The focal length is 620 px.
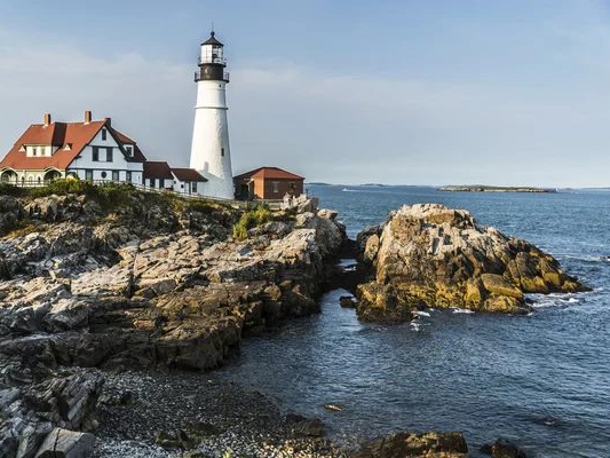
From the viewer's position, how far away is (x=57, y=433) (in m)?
17.8

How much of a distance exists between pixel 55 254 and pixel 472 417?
27.1 meters

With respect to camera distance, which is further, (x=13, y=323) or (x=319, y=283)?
(x=319, y=283)

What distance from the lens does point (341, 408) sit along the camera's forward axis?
24.0m

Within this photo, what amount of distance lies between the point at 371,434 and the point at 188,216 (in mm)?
29918

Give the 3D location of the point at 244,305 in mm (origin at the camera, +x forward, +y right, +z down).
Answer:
(33844, -3301, 4141)

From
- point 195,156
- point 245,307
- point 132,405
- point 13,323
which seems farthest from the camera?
point 195,156

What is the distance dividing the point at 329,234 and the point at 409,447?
4009 cm

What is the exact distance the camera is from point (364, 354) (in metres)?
30.8

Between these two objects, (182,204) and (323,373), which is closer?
(323,373)

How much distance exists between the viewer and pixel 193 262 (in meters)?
38.7

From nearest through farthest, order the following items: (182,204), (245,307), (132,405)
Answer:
(132,405)
(245,307)
(182,204)

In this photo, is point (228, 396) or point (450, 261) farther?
point (450, 261)

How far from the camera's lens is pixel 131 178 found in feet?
181

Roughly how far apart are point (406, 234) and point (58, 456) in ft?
114

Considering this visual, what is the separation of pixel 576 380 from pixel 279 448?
1499 cm

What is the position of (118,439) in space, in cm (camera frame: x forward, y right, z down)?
(1992, -600, 675)

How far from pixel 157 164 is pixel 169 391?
38303 millimetres

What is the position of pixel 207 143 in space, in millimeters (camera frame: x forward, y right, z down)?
(58538, -9167, -8031)

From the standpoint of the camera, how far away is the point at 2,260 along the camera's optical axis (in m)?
35.9

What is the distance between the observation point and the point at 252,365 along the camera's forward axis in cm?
2836

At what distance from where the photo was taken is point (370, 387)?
86.4 ft

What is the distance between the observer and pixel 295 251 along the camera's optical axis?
4331 cm
